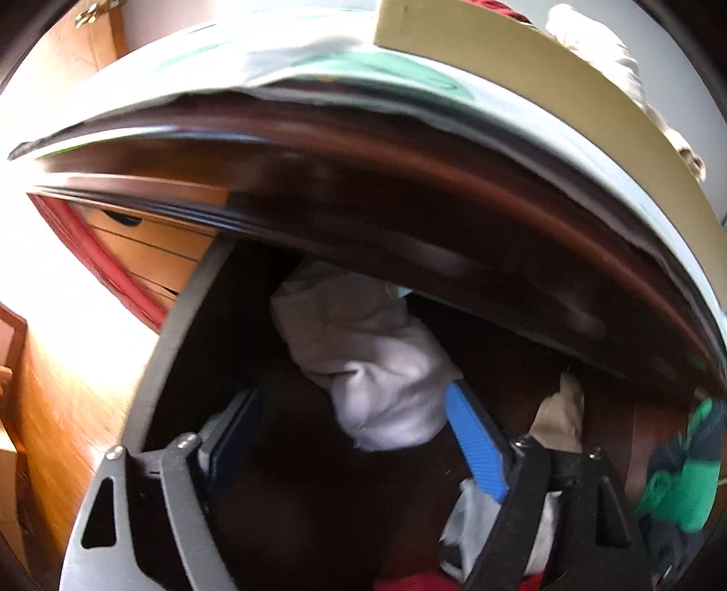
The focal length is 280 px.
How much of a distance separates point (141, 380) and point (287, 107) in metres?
0.102

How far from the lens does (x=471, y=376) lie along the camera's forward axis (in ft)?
0.575

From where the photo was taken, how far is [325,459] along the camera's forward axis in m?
0.148

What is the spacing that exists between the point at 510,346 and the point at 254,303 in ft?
0.589

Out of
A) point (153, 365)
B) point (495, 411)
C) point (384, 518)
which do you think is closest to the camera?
point (153, 365)

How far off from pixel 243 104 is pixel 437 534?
0.714 feet

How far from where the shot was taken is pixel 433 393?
0.142 meters

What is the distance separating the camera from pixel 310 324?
144mm

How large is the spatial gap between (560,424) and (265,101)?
21.8 centimetres

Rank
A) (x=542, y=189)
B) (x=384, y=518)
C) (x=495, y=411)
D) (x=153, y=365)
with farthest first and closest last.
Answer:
(x=495, y=411)
(x=384, y=518)
(x=153, y=365)
(x=542, y=189)

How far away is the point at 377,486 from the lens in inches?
5.64

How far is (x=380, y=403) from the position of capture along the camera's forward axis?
0.134m

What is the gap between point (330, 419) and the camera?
157 mm

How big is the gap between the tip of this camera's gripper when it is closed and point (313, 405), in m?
0.045

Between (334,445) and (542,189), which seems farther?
(334,445)

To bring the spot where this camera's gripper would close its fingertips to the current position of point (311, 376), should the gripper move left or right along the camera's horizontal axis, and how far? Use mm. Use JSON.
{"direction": "left", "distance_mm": 23}

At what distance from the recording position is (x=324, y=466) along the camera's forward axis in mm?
146

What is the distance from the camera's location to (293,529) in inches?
4.97

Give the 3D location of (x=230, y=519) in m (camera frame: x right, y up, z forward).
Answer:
(-0.077, -0.128, 0.123)

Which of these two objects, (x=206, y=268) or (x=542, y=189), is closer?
(x=542, y=189)

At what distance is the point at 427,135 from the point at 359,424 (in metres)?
0.124

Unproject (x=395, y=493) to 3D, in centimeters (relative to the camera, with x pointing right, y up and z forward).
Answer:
(2.4, -11.0, 14.2)

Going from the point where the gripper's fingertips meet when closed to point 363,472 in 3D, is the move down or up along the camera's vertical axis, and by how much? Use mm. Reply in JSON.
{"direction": "down", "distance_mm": 61}

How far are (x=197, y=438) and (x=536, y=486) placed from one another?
9.7 centimetres

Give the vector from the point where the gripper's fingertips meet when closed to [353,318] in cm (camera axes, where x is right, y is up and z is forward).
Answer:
(-0.1, 3.1, 1.9)

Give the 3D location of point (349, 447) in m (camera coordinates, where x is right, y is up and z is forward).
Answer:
(-0.004, -0.081, 0.152)

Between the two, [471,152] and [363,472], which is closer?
[471,152]
